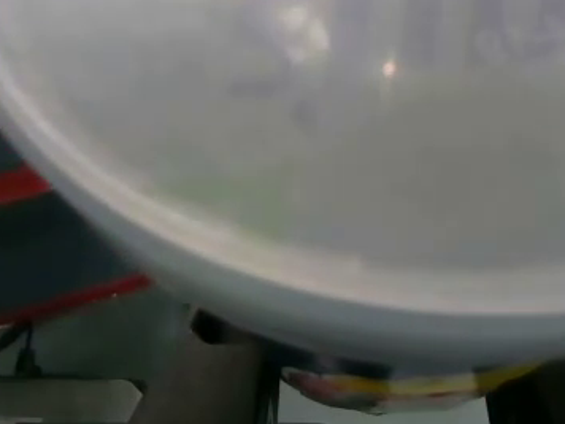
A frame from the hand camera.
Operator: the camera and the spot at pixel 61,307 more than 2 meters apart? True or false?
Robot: False
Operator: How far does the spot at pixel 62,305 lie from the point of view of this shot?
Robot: Roughly 1.072 meters from the viewpoint.
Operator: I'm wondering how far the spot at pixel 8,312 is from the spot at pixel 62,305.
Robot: About 0.091 meters, straight-line.
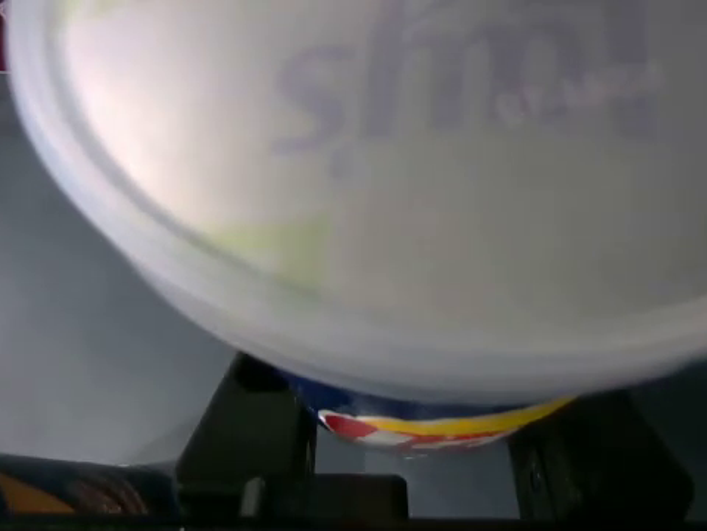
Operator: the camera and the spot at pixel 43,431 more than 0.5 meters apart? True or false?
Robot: False
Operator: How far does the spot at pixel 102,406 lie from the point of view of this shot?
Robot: Roughly 0.247 meters from the viewpoint.
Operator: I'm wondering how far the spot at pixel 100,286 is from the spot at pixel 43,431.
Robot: About 0.080 meters, straight-line.
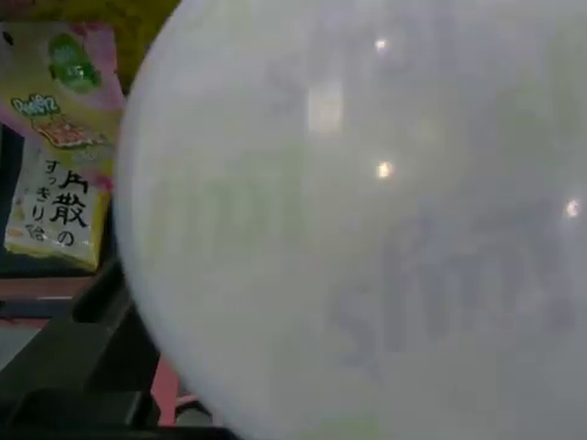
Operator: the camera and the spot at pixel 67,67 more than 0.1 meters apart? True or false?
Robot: True
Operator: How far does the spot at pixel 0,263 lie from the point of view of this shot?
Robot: Roughly 0.487 meters from the viewpoint.
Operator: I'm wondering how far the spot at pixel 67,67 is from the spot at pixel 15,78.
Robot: About 0.061 meters, straight-line.
